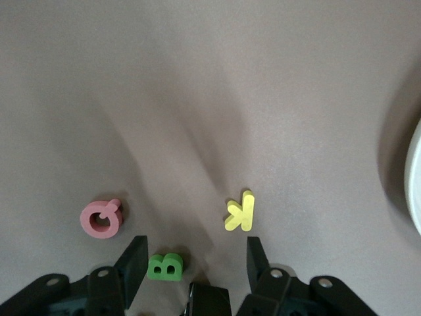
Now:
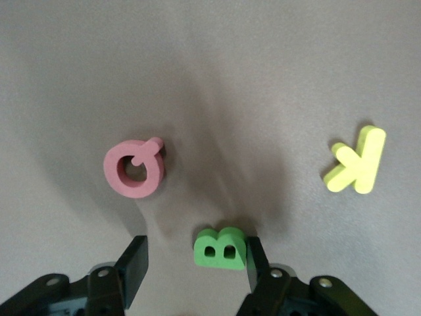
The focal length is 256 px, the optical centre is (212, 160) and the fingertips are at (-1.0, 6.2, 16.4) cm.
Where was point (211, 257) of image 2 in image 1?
[158, 273]
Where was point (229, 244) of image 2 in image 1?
[170, 265]
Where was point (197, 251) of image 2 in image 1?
[149, 270]
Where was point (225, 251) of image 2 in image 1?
[168, 269]
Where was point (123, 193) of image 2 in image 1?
[94, 236]
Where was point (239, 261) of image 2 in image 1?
[177, 275]
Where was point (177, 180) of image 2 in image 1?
[132, 225]
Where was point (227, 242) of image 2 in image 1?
[169, 263]
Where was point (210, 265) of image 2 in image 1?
[158, 279]
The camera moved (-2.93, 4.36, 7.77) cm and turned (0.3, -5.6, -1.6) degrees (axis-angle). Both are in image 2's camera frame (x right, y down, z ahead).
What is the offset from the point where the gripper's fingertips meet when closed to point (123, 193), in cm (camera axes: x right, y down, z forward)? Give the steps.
Match in image 1: (94, 236)
Lens distortion: small
Without the rotation = (94, 236) rotated by (-0.3, 5.6, 1.6) degrees = (121, 232)
Shift in y = 232 - 193 = 39 px
Pixels from centre = 232 - 160 = 72 px
Depth = (focal length · move down - pixels from centre · move ahead) / shift = (256 · 4.36 - 72 · 7.77) / 39 = (1116.16 - 559.44) / 39 = 556.72 / 39 = 14.3 cm
Right of the camera = (x - centre x) · depth / focal length = (123 - 212) · 14.3 / 256 = -5.0 cm
Down from the camera = (y - centre y) · depth / focal length = (193 - 160) · 14.3 / 256 = 1.8 cm
Offset = (right, down, depth) - fingertips = (-5.0, 1.8, 14.3) - (-1.0, 6.2, 16.4) = (-4.0, -4.4, -2.1) cm
Between the fingers? no
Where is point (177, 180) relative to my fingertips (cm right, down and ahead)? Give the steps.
Match in image 1: (132, 225)
Lens distortion: small
Without the rotation = (132, 225) rotated by (-0.3, 5.6, 1.6) degrees = (157, 223)
Shift in y = 223 - 180 = 43 px
Pixels from centre = 223 - 160 = 63 px
Depth = (focal length · move down - pixels from centre · move ahead) / shift = (256 · 4.36 - 63 · 7.77) / 43 = (1116.16 - 489.51) / 43 = 626.65 / 43 = 14.6 cm
Right of the camera = (x - centre x) · depth / focal length = (177 - 212) · 14.6 / 256 = -2.0 cm
Down from the camera = (y - centre y) · depth / focal length = (180 - 160) · 14.6 / 256 = 1.1 cm
Offset = (right, down, depth) - fingertips = (-2.0, 1.1, 14.6) - (-1.0, 6.2, 16.4) = (-1.0, -5.1, -1.8) cm
Between the fingers? no
